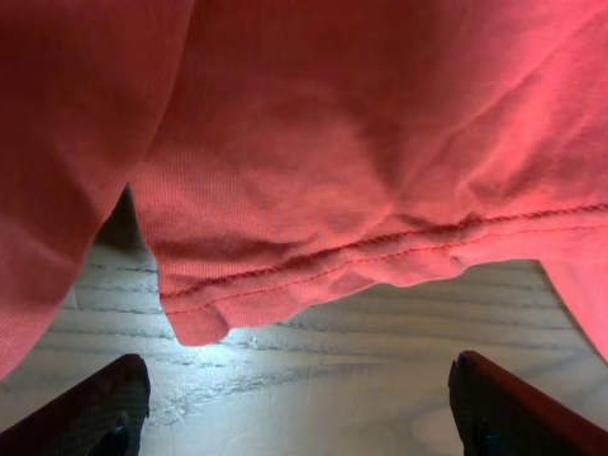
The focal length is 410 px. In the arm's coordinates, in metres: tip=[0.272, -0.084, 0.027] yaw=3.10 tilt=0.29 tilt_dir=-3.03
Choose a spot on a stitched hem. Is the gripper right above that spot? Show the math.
Stitched hem: at (606, 207)
Where the gripper would land: (266, 296)
Error right in the image: about 0.101 m
Error up in the image: about 0.027 m
Image right, in the arm's axes = (cos(yaw), sin(yaw)) = (cos(3.10), sin(3.10)) = (-0.999, 0.042)
Image up, in the arm's axes = (-sin(yaw), cos(yaw)) = (-0.042, -0.999)
Move = error right * image right + error up * image up = 0.101 * (-0.999, 0.042) + 0.027 * (-0.042, -0.999) = (-0.102, -0.023) m
Target = tip + move = (0.272, -0.084) + (-0.102, -0.023) = (0.170, -0.107) m
Distance to move = sqrt((-0.102)^2 + (-0.023)^2) = 0.105 m
Lined up (within 0.02 m)? 0.105 >= 0.02, so no
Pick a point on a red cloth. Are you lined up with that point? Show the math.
Red cloth: at (357, 145)
Where the gripper would land: (266, 296)
Error right in the image: about 0.026 m
Error up in the image: about 0.045 m
Image right, in the arm's axes = (cos(yaw), sin(yaw)) = (cos(3.10), sin(3.10)) = (-0.999, 0.042)
Image up, in the arm's axes = (-sin(yaw), cos(yaw)) = (-0.042, -0.999)
Move = error right * image right + error up * image up = 0.026 * (-0.999, 0.042) + 0.045 * (-0.042, -0.999) = (-0.028, -0.044) m
Target = tip + move = (0.272, -0.084) + (-0.028, -0.044) = (0.244, -0.128) m
Distance to move = sqrt((-0.028)^2 + (-0.044)^2) = 0.052 m
Lined up (within 0.02 m)? 0.052 >= 0.02, so no
